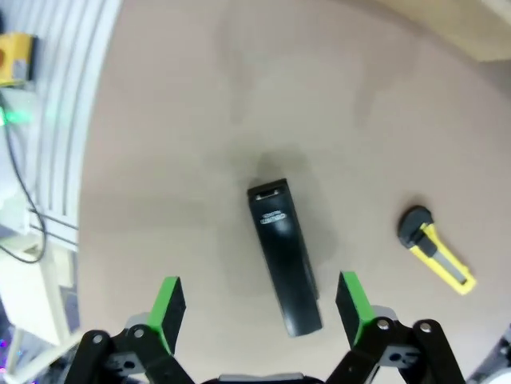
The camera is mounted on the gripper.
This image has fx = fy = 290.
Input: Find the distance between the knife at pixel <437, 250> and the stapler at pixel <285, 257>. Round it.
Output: 16 cm
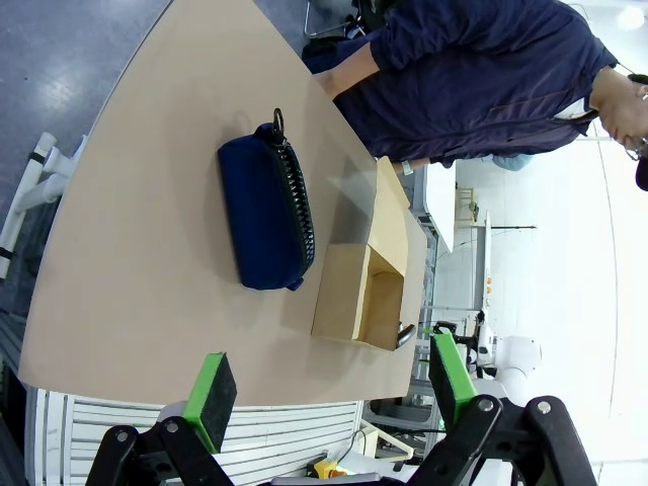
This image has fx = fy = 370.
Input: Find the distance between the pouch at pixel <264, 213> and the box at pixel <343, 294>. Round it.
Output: 27 cm
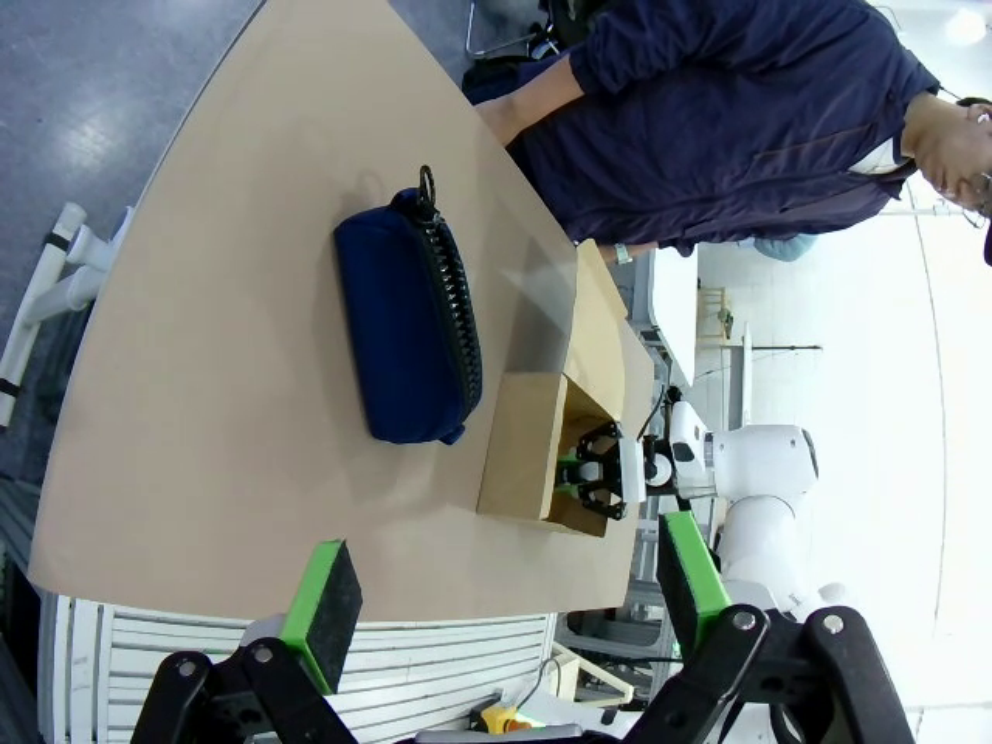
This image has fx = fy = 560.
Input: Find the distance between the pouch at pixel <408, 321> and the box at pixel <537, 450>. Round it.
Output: 27 cm
